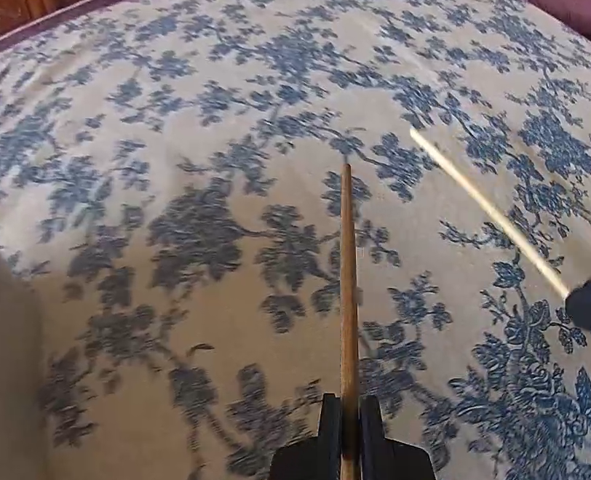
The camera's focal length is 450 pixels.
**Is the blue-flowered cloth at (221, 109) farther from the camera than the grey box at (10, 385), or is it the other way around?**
blue-flowered cloth

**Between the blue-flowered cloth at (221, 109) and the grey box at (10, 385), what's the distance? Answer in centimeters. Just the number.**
21.3

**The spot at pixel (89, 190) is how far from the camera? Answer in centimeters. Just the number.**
25.1

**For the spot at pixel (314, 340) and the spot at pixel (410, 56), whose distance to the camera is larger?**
spot at pixel (410, 56)

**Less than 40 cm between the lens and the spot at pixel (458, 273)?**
yes

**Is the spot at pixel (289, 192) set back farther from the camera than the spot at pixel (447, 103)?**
no

